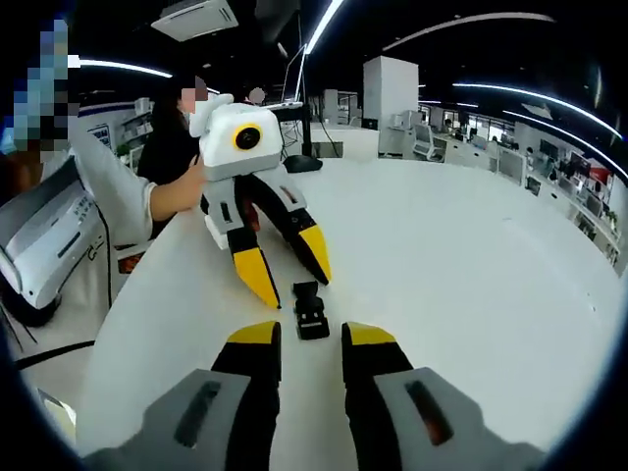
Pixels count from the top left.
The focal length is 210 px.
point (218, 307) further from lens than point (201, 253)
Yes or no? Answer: No
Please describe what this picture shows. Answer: A wide-angle view shows two grippers with yellow-tipped fingers over a white table around a small black buckle, with a person at the left and an office in the background.
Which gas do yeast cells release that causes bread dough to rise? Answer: Yeast cells release carbon dioxide, which causes the dough to rise.
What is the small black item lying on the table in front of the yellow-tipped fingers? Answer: A black plastic buckle
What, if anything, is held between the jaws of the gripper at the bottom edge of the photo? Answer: The gripper's jaws are open and hold nothing.
